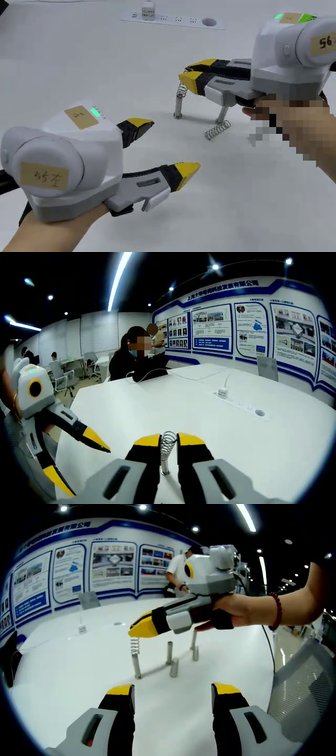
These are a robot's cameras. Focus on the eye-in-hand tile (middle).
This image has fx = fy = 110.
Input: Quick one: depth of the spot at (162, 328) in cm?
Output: About 380.5 cm.
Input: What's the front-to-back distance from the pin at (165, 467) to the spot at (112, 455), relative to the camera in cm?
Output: About 3.9 cm.
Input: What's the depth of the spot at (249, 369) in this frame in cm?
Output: About 168.4 cm.
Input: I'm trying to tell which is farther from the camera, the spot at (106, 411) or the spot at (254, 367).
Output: The spot at (254, 367).
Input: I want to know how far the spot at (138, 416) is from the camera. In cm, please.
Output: About 31.6 cm.
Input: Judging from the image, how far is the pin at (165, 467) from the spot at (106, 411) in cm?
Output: About 29.2 cm.
